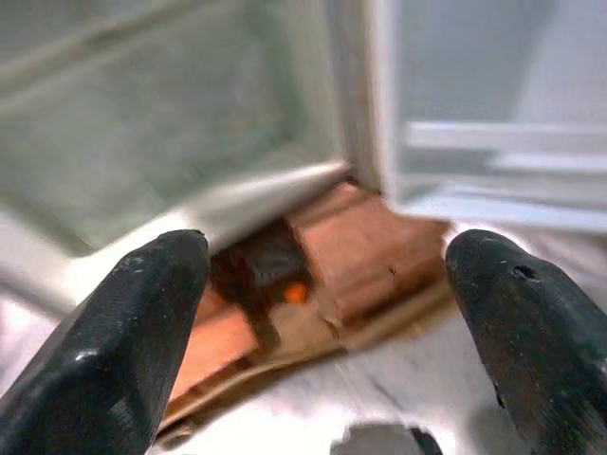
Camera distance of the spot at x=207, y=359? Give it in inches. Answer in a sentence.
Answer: In camera coordinates, the spot at x=207, y=359 has a depth of 23.5 inches.
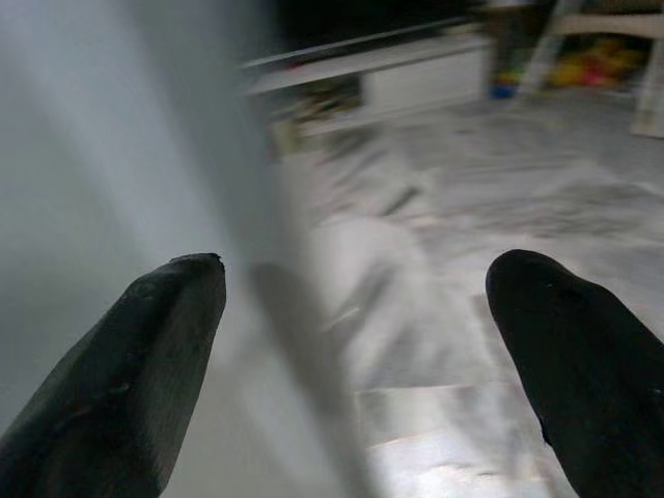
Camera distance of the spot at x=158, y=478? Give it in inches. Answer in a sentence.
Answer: In camera coordinates, the spot at x=158, y=478 has a depth of 2.7 inches.
